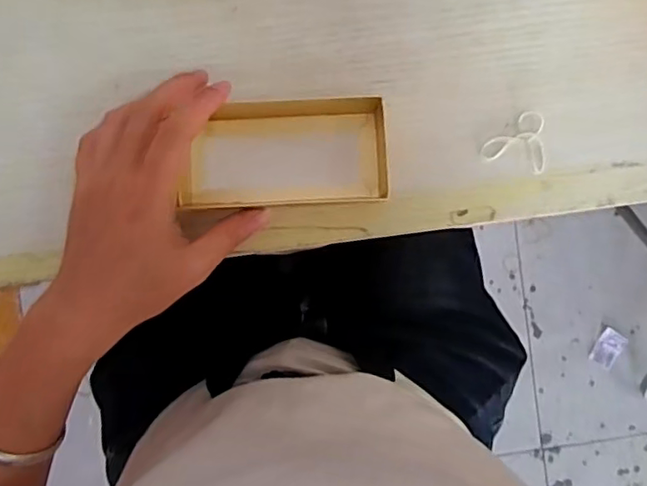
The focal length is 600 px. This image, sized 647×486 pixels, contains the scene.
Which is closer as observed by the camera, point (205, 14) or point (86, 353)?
point (86, 353)

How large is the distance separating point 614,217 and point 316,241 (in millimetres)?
906

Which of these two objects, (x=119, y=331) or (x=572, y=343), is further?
(x=572, y=343)

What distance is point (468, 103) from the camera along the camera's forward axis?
361 mm

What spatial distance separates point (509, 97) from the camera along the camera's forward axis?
0.362 metres

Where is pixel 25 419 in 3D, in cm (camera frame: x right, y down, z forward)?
(-15.5, 9.2, 31.4)

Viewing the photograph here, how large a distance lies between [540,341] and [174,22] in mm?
970

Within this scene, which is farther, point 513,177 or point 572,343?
point 572,343

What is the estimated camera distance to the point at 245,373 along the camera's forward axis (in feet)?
1.575

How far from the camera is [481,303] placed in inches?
23.45

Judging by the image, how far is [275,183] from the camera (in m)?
0.358

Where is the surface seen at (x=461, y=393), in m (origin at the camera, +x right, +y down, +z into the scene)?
(0.124, 0.134, 0.533)

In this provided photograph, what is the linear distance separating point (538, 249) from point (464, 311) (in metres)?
0.590

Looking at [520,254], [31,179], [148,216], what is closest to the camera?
[148,216]

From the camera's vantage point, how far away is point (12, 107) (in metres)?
0.348

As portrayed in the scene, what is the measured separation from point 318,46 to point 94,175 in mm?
148

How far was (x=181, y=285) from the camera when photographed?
0.320m

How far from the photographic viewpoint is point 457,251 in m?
0.590

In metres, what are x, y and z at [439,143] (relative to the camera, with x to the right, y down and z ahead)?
(0.071, -0.060, 0.361)

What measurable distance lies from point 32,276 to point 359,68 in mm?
229

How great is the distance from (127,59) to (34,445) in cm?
22.2

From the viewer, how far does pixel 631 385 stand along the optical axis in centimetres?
113.1

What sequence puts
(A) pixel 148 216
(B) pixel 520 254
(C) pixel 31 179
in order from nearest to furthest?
(A) pixel 148 216
(C) pixel 31 179
(B) pixel 520 254
